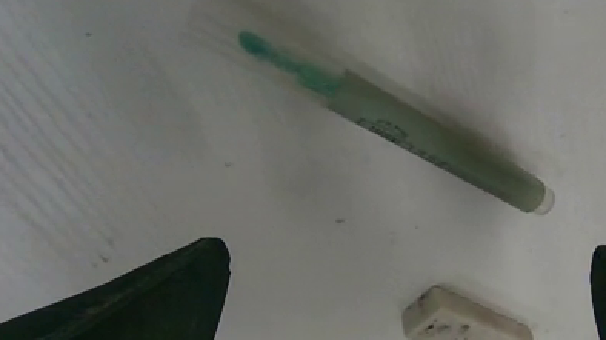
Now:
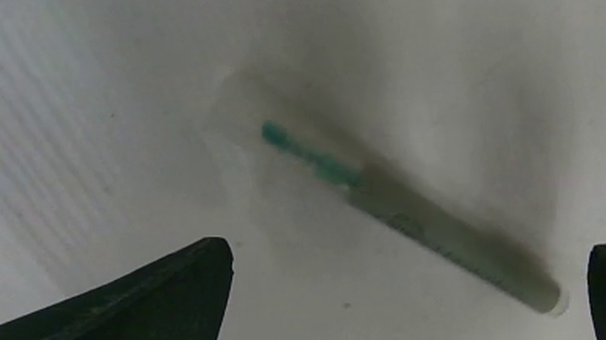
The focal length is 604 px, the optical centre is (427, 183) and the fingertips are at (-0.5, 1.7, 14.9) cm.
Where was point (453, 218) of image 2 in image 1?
[433, 122]
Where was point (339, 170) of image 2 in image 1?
[319, 78]
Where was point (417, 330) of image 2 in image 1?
[410, 240]
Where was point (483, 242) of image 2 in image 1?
[465, 144]
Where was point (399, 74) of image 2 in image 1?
out of view
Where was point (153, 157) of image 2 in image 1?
[133, 78]
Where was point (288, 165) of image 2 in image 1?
[269, 76]
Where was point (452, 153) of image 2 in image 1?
[429, 53]
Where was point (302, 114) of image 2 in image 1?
[277, 21]
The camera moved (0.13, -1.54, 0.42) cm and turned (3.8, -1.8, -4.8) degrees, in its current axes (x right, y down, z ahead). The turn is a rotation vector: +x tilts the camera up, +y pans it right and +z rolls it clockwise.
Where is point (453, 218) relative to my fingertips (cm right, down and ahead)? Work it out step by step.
Same point in image 1: (433, 122)
Lens distortion: small
Without the rotation = (433, 122) rotated by (-3.8, 1.8, 4.8) degrees = (455, 164)
Disparity in y = 164 - 218 = -54 px
Pixels from centre = 164 - 183 = -19 px
Depth = (focal length · move down - pixels from centre · move ahead) / disparity = (604 · (-1.54) - (-19) · 0.42) / (-54) = (-930.16 - (-7.98)) / (-54) = -922.18 / (-54) = 17.1 cm
Right of the camera = (x - centre x) · depth / focal length = (453 - 427) · 17.1 / 604 = 0.7 cm
Down from the camera = (y - centre y) · depth / focal length = (218 - 183) · 17.1 / 604 = 1.0 cm
From the fingertips = (right, down, depth) - fingertips = (0.7, 1.0, 17.1) - (-0.5, 1.7, 14.9) = (1.2, -0.7, 2.2) cm
If I closed now, would that point be between the fingertips? no
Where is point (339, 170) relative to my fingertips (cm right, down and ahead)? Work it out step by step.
Same point in image 1: (319, 78)
Lens distortion: small
Without the rotation = (319, 78) rotated by (-3.8, 1.8, 4.8) degrees = (347, 112)
Disparity in y = 112 - 170 = -58 px
Pixels from centre = 112 - 183 = -71 px
Depth = (focal length · move down - pixels from centre · move ahead) / disparity = (604 · (-1.54) - (-71) · 0.42) / (-58) = (-930.16 - (-29.82)) / (-58) = -900.34 / (-58) = 15.5 cm
Right of the camera = (x - centre x) · depth / focal length = (339 - 427) · 15.5 / 604 = -2.3 cm
Down from the camera = (y - centre y) · depth / focal length = (170 - 183) · 15.5 / 604 = -0.3 cm
From the fingertips = (right, down, depth) - fingertips = (-2.3, -0.3, 15.5) - (-0.5, 1.7, 14.9) = (-1.8, -2.0, 0.6) cm
If I closed now, would that point be between the fingertips? no
